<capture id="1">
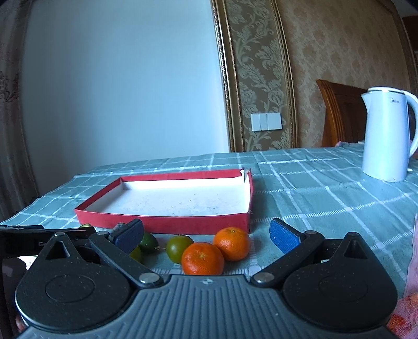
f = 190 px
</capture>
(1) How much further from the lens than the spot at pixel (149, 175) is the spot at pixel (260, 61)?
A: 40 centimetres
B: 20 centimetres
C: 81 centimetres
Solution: A
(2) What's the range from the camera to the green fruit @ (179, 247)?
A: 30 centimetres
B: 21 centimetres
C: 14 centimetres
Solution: B
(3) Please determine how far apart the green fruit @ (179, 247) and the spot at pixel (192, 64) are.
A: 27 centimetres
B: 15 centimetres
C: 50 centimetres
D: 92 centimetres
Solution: D
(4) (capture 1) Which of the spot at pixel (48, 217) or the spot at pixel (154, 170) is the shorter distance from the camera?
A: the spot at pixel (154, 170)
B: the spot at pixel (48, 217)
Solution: B
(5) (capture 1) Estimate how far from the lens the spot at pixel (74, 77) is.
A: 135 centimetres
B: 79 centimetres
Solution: B
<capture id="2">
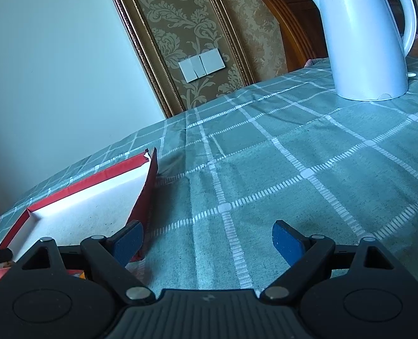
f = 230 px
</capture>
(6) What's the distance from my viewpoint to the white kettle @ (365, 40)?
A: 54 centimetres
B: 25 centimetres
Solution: B
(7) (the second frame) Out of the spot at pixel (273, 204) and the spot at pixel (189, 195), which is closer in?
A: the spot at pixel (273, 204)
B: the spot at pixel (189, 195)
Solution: A
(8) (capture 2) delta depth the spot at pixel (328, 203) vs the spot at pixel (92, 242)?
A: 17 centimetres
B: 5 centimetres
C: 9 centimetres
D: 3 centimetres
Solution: C
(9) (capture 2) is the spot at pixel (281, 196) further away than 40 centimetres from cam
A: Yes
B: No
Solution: B
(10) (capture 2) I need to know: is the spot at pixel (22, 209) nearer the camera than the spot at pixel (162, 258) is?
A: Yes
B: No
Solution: B
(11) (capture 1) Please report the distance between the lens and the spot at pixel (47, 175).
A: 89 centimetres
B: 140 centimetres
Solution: A
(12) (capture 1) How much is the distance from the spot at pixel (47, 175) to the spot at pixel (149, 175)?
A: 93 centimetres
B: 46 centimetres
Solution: A
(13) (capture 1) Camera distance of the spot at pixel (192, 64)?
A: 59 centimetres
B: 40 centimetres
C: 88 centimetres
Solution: C
